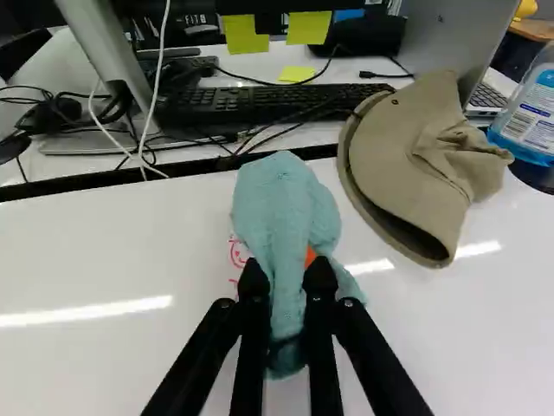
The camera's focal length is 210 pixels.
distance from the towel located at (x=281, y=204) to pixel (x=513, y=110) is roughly 38.4 centimeters
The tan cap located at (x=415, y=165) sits 26.1 centimeters from the camera.
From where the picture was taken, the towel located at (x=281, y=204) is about 13.7 centimeters away.
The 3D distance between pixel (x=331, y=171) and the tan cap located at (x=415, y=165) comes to 10.5 centimeters.
